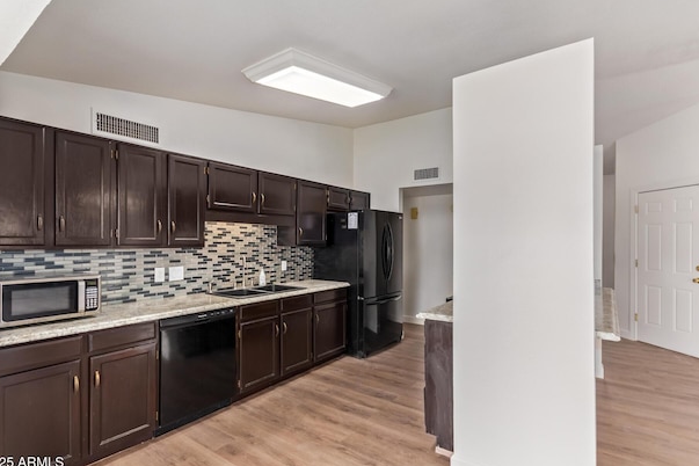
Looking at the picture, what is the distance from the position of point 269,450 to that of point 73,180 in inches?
86.5

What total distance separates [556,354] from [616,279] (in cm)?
452

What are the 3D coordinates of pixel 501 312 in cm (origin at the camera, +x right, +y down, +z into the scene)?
(87, 45, 202)

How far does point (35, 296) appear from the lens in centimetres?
213

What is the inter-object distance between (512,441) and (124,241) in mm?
2841

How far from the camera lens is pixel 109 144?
2.55 meters

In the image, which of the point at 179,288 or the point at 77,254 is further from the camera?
the point at 179,288

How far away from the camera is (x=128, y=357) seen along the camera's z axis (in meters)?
2.35

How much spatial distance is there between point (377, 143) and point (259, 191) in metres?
2.43

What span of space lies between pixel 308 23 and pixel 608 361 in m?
4.68

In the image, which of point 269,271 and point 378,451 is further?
point 269,271

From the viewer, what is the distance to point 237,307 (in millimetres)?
3030

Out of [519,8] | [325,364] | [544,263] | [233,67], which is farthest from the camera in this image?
[325,364]

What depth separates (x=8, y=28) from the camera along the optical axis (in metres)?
1.21

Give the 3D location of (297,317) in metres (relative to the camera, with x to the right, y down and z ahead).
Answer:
(-0.53, 0.86, 3.66)

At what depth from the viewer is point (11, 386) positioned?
1882 mm

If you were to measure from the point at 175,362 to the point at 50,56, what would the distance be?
2.20 metres

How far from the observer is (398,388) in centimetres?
338

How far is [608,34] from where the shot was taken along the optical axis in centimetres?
261

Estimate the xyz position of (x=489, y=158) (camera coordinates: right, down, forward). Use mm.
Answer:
(814, -433, 2074)

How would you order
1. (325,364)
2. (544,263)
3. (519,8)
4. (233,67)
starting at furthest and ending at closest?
(325,364) → (233,67) → (519,8) → (544,263)

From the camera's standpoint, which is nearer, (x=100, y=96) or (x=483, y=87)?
(x=483, y=87)

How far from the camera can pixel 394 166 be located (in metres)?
5.26
